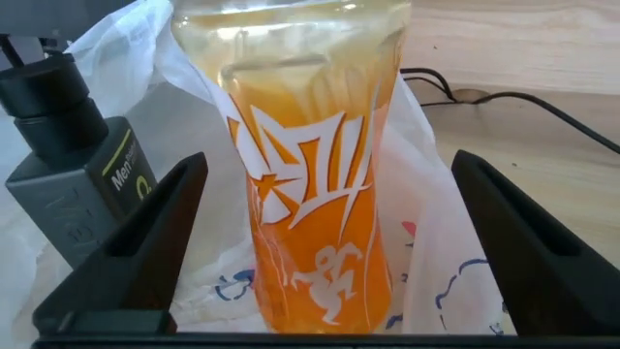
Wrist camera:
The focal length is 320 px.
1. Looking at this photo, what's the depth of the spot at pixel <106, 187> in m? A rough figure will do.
0.13 m
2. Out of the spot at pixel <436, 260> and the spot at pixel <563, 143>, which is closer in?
The spot at pixel <436, 260>
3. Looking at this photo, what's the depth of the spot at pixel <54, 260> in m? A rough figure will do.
0.21 m
